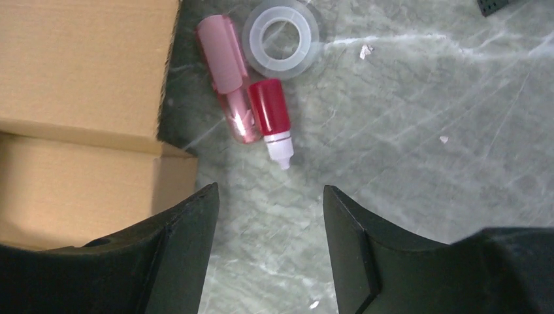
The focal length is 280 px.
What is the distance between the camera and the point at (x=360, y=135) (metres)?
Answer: 0.191
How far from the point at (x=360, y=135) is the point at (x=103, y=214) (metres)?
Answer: 0.204
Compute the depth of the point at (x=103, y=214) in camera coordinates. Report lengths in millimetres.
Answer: 220
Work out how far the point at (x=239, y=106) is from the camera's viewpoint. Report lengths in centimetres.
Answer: 18.9
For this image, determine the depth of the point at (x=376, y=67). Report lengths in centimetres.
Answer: 18.3
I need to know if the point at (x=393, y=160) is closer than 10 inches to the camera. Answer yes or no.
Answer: Yes
